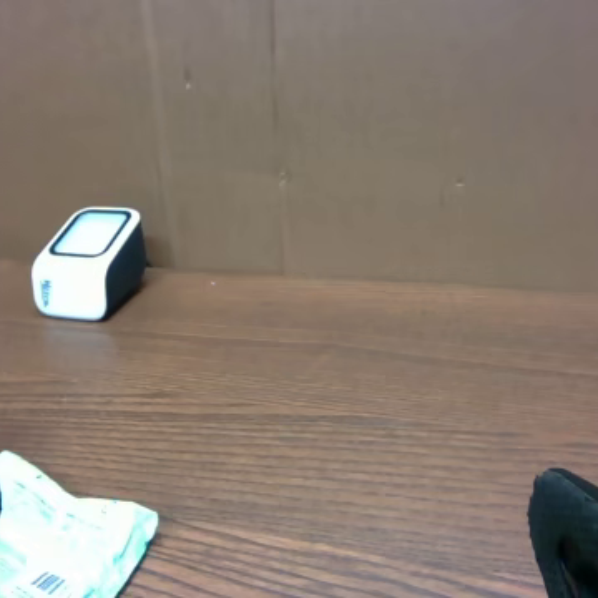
Expressed in the hand's own frame, the displacement to the crinkled green packet is 4.5 in to the left, 7.0 in down and 5.6 in forward.
